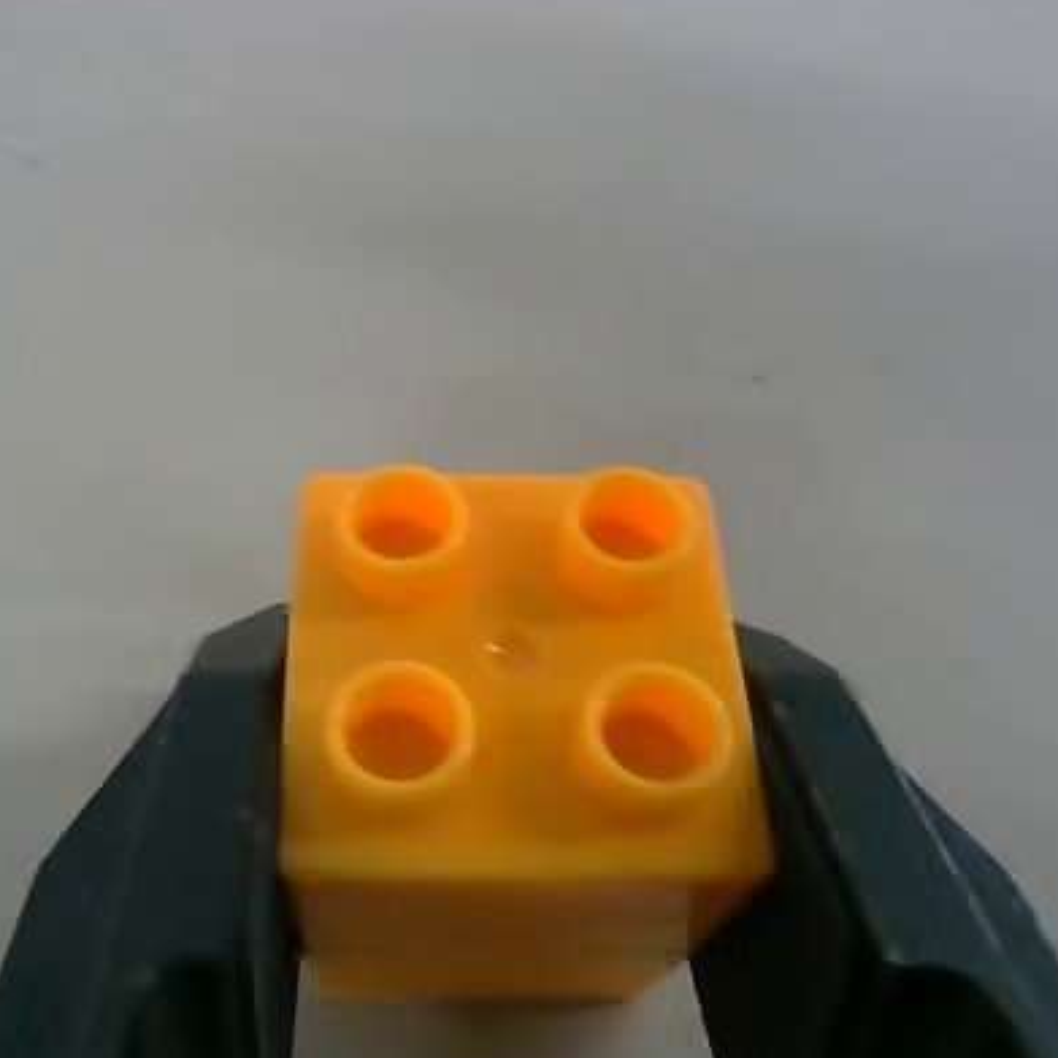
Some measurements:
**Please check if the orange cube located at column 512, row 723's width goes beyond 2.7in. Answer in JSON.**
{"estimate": false}

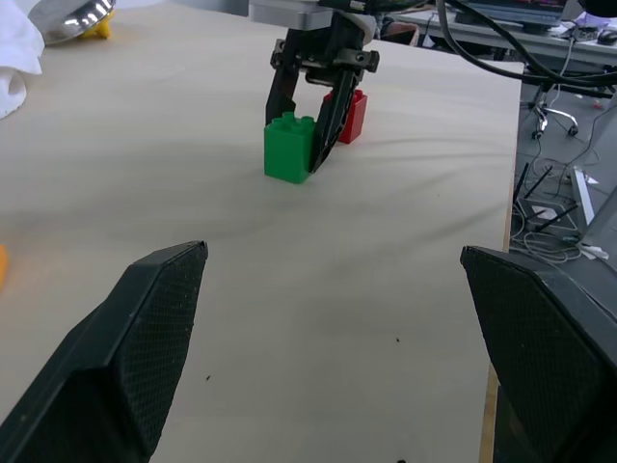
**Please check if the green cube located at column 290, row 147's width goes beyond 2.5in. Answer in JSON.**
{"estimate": false}

